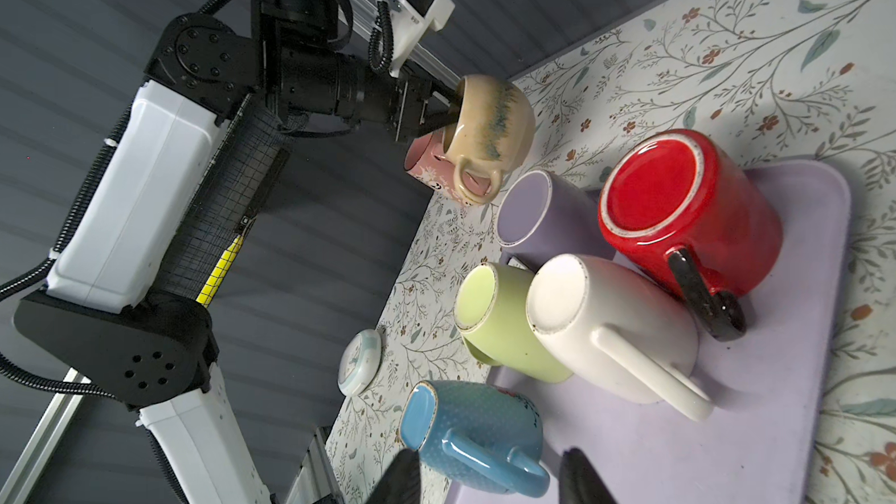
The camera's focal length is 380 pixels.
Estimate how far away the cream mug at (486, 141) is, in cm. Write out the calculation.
Real size: about 13.4 cm
Opposite edges: (470, 202), (504, 80)
Size in the image = sqrt((504 - 470)^2 + (202 - 80)^2) = 127 px
Depth = focal length * real size / size in the image = 380 * 13.4 / 127 = 40.1 cm
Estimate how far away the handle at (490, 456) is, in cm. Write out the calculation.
Real size: about 8.2 cm
Opposite edges: (446, 433), (547, 486)
Size in the image = sqrt((547 - 446)^2 + (486 - 433)^2) = 114 px
Depth = focal length * real size / size in the image = 380 * 8.2 / 114 = 27.3 cm
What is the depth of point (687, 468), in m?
0.237
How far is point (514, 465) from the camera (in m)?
0.300
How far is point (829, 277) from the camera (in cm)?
22.0
